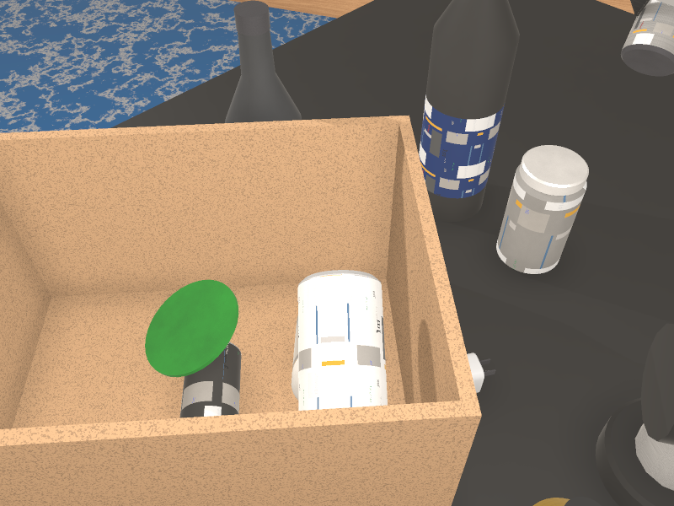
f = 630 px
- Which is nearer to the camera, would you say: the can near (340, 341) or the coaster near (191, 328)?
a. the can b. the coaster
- a. the can
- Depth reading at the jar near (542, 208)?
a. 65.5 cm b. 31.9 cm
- a. 65.5 cm
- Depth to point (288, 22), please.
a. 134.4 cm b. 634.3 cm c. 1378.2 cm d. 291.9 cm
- d. 291.9 cm
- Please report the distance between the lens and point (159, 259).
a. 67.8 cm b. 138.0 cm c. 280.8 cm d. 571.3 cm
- a. 67.8 cm
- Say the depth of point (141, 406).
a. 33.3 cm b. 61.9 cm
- b. 61.9 cm
